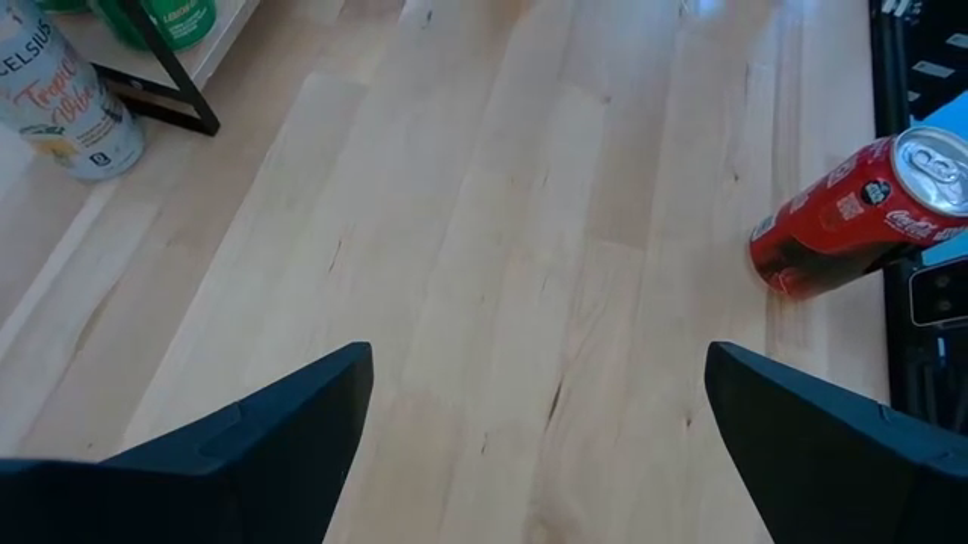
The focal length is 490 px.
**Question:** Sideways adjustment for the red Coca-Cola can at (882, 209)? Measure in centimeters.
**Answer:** Right: 19.8 centimeters

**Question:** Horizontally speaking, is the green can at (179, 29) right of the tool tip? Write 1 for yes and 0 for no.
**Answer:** 0

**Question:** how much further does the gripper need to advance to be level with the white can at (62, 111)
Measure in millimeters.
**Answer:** 189 millimeters

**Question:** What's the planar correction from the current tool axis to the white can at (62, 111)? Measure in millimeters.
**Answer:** Left: 249 millimeters, up: 50 millimeters

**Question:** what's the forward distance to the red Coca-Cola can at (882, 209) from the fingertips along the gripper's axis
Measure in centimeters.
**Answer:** 15.8 centimeters

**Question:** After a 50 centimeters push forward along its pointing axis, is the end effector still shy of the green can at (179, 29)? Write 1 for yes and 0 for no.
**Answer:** 0

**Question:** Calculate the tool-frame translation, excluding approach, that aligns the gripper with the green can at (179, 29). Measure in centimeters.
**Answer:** Left: 19.9 centimeters, up: 9.6 centimeters

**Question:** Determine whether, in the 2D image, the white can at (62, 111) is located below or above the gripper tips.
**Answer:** Above

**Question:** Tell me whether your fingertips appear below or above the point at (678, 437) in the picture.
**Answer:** Above

